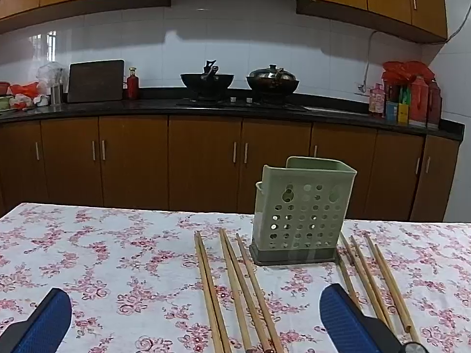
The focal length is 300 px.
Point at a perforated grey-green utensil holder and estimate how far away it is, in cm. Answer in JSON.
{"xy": [303, 200], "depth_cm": 38.0}
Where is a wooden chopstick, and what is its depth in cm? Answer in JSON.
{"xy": [246, 256], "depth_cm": 42.4}
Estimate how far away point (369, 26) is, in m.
1.661
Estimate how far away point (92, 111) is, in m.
1.511
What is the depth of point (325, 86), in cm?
190.4
